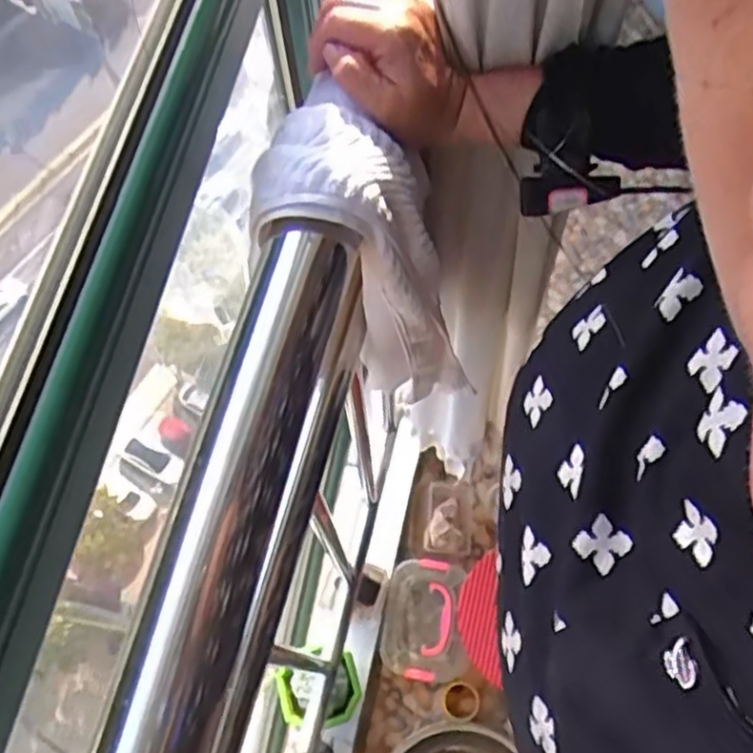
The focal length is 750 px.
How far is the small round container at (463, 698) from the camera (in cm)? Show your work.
Edges: (460, 680), (460, 721)
Real size ≈ 6.9 cm
Apparent size = 721 - 680 = 41 px
Distance = focal length * real size / apparent size = 750 * 6.9 / 41 = 126.2 cm
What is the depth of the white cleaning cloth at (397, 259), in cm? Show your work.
Edges: (257, 164), (472, 392)
Real size ≈ 24.6 cm
Apparent size = sqrt((472 - 257)^2 + (392 - 164)^2) = 313 px
Distance = focal length * real size / apparent size = 750 * 24.6 / 313 = 58.9 cm
